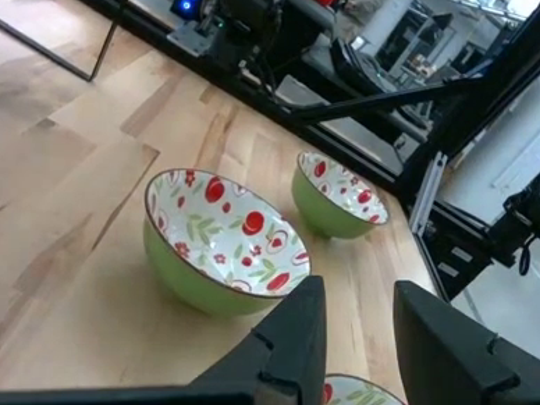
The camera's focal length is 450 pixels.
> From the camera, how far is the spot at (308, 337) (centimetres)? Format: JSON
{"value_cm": 7.3}
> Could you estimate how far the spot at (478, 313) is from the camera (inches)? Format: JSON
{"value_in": 100.4}
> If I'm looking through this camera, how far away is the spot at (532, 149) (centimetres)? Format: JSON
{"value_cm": 322.3}
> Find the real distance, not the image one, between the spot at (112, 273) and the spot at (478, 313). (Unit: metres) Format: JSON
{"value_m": 2.701}
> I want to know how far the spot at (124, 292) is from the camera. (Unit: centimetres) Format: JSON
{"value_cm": 28.7}
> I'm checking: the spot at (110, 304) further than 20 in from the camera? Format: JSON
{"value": false}
